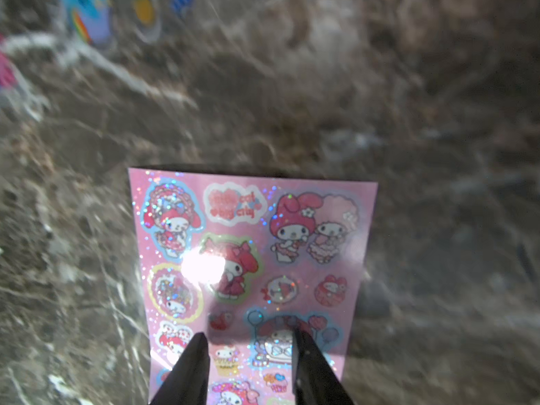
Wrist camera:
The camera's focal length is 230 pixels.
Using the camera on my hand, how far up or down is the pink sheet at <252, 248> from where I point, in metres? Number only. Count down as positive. -0.035
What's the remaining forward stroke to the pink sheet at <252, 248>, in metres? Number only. 0.010
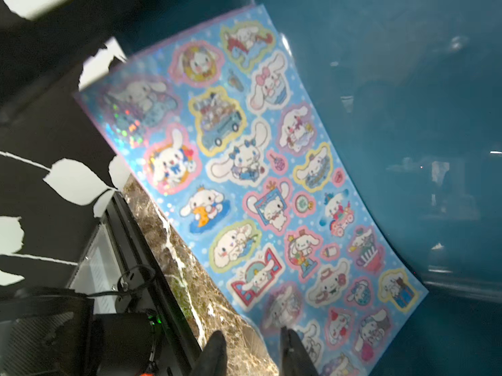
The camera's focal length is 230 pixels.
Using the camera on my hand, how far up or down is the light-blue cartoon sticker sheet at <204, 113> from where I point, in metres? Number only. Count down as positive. -0.079
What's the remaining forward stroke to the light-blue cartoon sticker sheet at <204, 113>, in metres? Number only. 0.035
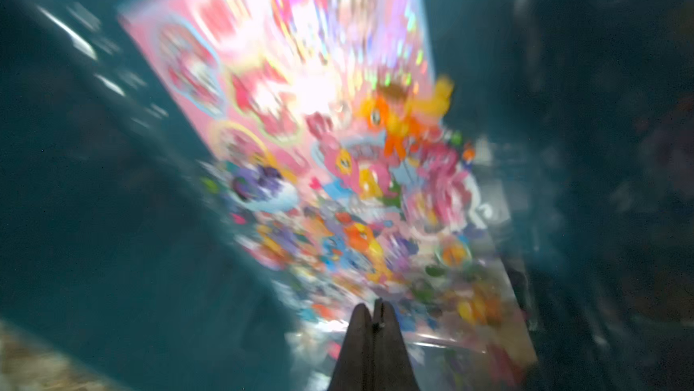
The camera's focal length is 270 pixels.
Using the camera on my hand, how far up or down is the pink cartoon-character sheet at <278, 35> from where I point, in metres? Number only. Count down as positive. -0.083
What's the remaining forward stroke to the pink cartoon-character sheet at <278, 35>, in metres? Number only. 0.012
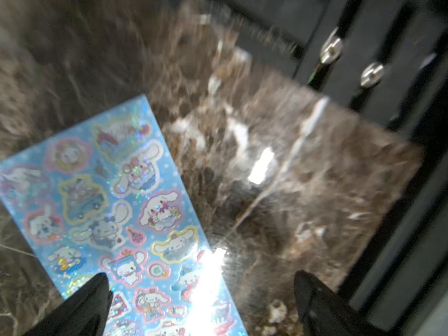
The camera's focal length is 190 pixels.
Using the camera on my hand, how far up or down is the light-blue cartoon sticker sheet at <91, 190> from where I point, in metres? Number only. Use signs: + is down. -0.037
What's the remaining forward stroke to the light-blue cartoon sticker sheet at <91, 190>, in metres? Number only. 0.019
